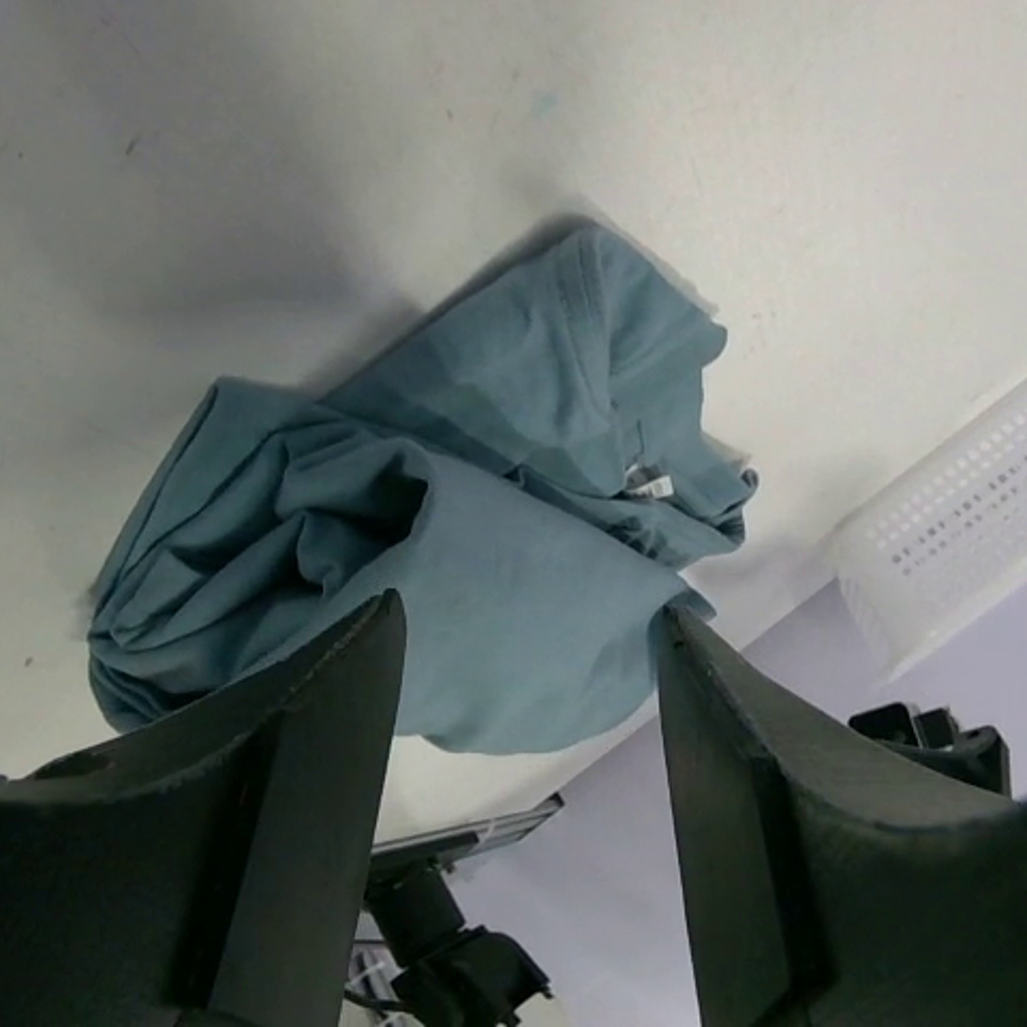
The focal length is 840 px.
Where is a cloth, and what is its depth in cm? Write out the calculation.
Pixel: (583, 471)
Opposite edges: (94, 691), (700, 434)
Size in pixels = √((700 − 94)² + (691 − 434)²) = 658 px
True size ≈ 22.3 cm
Depth = focal length × true size / size in pixels = 840 × 22.3 / 658 = 28.5 cm
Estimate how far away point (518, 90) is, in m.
0.17
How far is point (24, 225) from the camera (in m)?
0.13
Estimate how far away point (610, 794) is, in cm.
92.0
